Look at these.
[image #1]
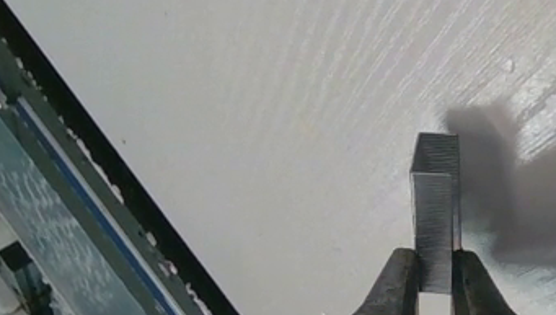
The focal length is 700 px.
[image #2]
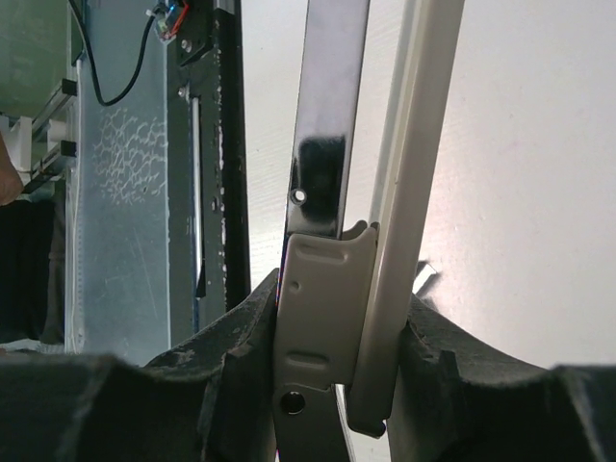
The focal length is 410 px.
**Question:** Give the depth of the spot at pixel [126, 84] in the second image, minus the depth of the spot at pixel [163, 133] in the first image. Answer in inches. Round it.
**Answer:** 15 inches

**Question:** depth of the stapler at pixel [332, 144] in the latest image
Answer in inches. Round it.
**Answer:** 4 inches

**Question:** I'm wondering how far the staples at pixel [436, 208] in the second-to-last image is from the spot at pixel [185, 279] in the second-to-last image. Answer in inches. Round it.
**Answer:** 10 inches

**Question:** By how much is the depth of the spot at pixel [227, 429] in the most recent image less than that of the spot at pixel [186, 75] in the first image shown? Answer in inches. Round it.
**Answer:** 7 inches

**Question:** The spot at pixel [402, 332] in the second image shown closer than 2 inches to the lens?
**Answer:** no

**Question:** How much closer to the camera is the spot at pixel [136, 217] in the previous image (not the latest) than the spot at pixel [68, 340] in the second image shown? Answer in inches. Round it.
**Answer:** 17 inches

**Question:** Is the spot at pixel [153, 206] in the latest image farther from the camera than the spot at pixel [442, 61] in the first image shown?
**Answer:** yes

